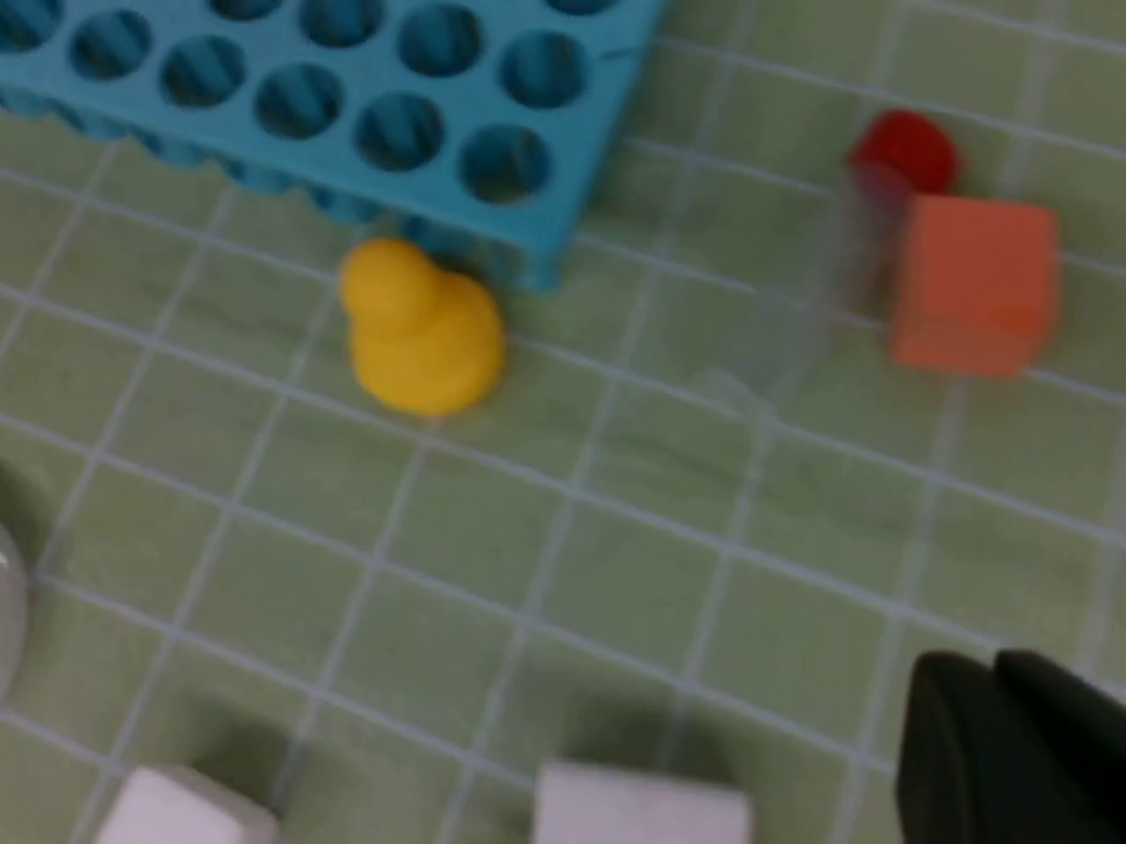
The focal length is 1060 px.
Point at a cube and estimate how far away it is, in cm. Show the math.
Pixel: (972, 283)
Edges: (969, 371), (987, 201)
Span in pixels = √((987 - 969)² + (371 - 201)²) = 171 px
Actual span ≈ 5.0 cm
Distance = focal length × actual span / span in pixels = 1060 × 5.0 / 171 = 31.0 cm
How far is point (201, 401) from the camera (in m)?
0.35
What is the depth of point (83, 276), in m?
0.37
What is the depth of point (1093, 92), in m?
0.37
